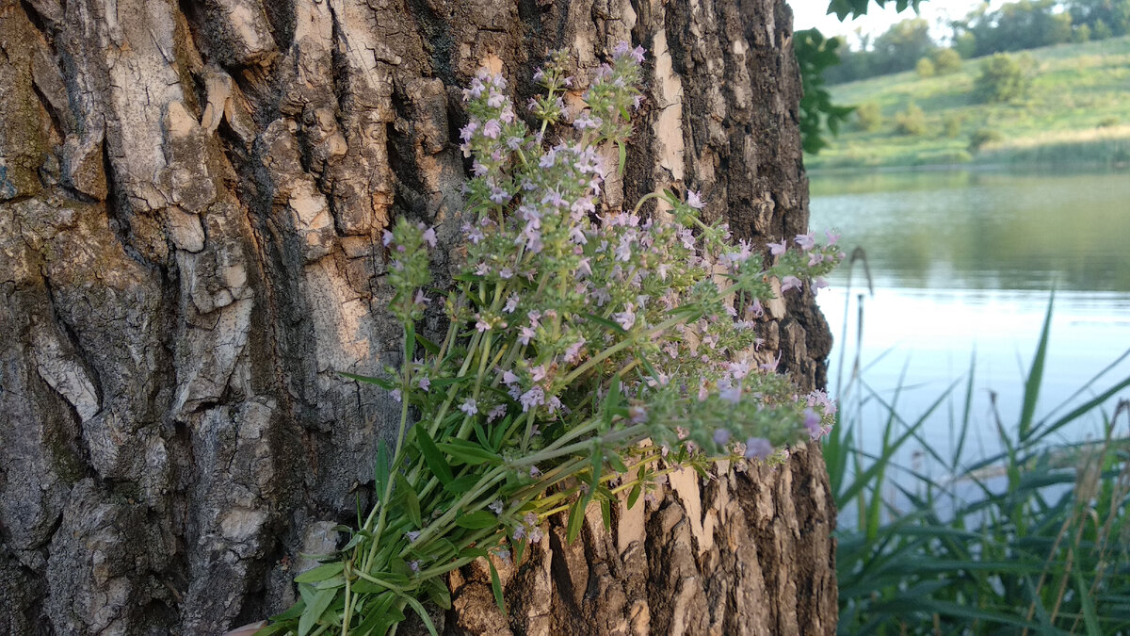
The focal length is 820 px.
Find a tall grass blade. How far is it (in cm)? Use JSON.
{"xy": [1035, 375], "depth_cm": 136.6}
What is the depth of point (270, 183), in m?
0.751
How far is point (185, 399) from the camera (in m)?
0.757
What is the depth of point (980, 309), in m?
1.919
